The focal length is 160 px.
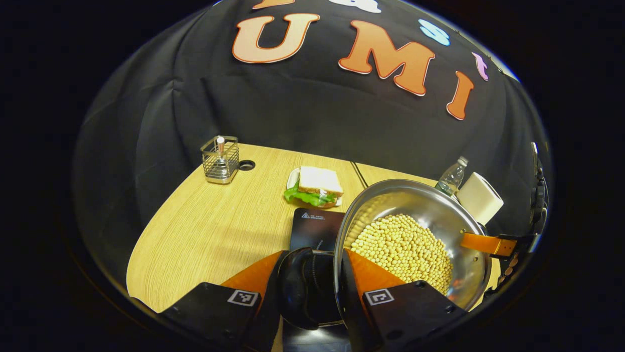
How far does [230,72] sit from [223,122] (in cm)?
23.6

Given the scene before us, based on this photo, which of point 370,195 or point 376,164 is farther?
point 376,164

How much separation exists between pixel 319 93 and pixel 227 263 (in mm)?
594

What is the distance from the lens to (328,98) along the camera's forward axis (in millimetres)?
486

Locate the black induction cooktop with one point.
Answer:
(317, 227)

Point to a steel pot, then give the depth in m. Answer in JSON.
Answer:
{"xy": [429, 208], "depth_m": 0.222}

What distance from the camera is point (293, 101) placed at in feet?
1.620

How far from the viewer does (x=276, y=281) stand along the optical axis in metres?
0.084

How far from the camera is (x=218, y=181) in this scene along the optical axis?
0.423 meters

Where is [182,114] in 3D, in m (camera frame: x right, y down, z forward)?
(-0.575, -0.320, 0.486)

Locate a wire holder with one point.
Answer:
[219, 159]

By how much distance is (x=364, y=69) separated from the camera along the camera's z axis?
1.281 feet

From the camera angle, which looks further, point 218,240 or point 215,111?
point 215,111

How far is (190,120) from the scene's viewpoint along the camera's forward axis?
51.7 centimetres

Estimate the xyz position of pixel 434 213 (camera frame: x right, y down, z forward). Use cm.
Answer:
(22.1, 7.4, 21.9)

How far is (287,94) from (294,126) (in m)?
0.145

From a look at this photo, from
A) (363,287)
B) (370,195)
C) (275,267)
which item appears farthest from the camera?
(370,195)

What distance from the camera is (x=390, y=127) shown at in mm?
564

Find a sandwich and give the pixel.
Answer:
(317, 190)

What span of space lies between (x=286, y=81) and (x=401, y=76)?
400 millimetres

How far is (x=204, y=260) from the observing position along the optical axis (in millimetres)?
232
